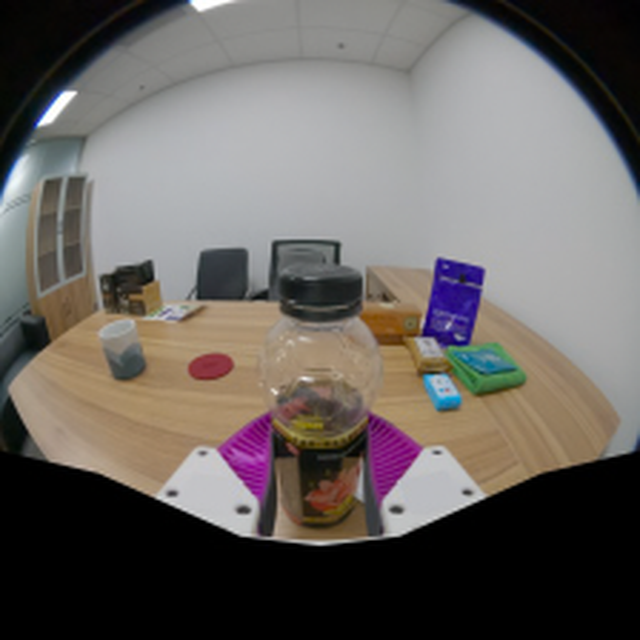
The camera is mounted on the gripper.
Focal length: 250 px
distance the green box located at [495, 381] and point [187, 127]
Use inches. Number only.
97.9

distance the wooden table located at [172, 410] and point [230, 238]
Use inches. Number only.
66.3

distance the purple box located at [452, 298] and point [192, 198]
Use inches. Number only.
76.7

